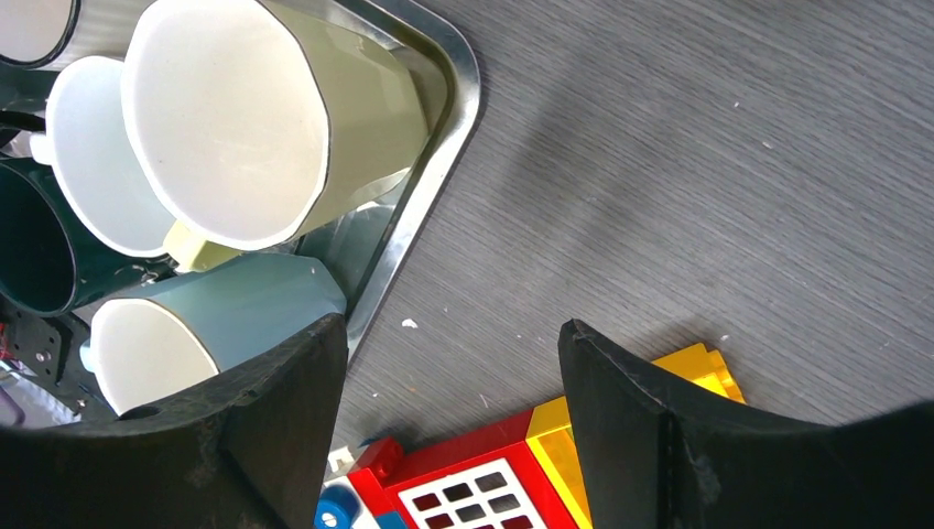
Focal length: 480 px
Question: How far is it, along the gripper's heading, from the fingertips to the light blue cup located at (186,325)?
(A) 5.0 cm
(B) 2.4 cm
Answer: B

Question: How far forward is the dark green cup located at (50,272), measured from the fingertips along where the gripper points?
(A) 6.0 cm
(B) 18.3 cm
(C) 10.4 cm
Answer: C

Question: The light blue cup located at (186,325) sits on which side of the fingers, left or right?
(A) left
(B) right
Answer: A

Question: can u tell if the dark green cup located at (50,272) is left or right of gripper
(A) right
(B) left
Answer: B

